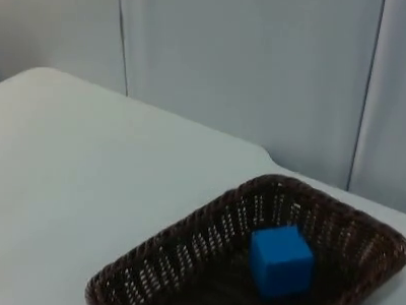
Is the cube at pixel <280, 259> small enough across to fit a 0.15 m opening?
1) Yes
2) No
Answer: 1) Yes
